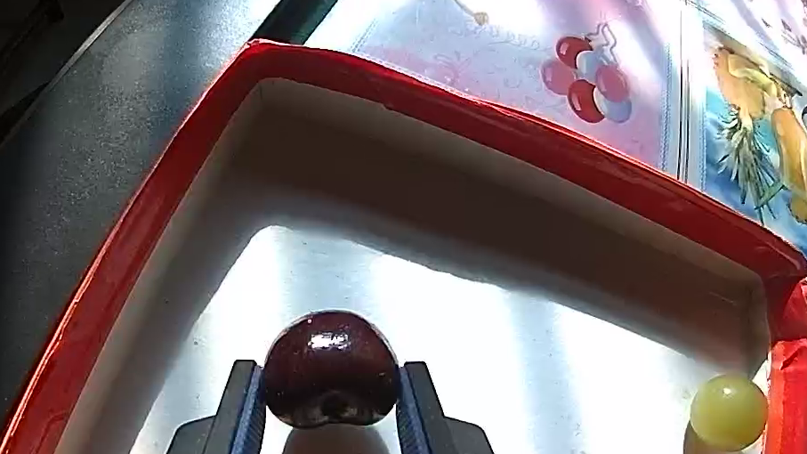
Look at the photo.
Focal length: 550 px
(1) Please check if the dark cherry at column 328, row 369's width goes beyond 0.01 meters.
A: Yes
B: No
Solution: A: Yes
